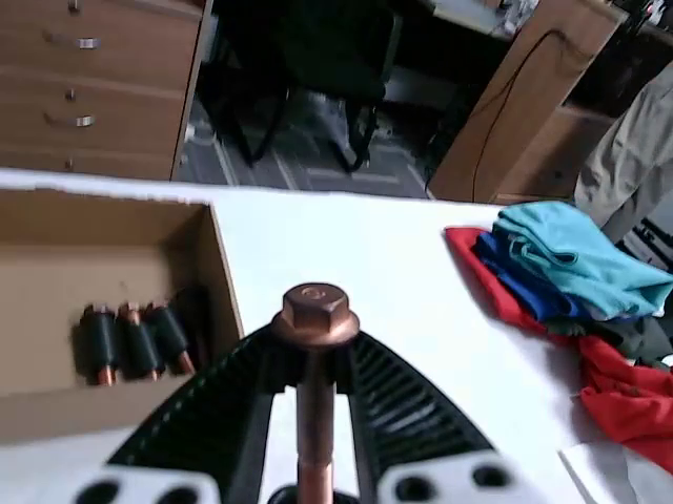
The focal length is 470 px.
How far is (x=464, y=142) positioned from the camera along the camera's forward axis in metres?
2.123

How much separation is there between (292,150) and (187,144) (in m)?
0.455

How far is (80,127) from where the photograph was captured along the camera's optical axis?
3.700 ft

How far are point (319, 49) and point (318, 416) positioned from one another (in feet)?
6.292

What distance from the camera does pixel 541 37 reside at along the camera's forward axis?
5.829 feet

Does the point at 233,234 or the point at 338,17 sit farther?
the point at 338,17

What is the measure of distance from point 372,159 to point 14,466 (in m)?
2.140

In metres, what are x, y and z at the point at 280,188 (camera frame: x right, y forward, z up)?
(-0.217, 1.834, 0.245)

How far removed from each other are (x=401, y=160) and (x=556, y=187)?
0.732 m

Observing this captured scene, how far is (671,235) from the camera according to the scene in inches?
97.65

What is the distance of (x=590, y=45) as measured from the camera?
5.291 ft

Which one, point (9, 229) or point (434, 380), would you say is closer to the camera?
point (9, 229)

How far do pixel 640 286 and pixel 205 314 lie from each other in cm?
47.1

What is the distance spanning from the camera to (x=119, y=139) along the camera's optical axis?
1.189 metres

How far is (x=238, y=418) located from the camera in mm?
92

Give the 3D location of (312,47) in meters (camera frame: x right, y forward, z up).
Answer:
(-0.092, 1.845, 0.791)

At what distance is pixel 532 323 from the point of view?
1.602 ft

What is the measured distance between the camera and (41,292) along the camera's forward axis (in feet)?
1.072

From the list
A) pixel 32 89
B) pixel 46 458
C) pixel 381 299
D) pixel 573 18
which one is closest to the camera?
pixel 46 458

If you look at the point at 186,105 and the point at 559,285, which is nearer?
the point at 559,285

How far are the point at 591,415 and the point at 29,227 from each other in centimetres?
49.6

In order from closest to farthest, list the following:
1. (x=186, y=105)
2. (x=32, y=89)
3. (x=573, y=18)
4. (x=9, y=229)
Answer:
(x=9, y=229)
(x=32, y=89)
(x=186, y=105)
(x=573, y=18)

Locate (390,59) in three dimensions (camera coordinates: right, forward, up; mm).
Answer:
(216, 1895, 766)
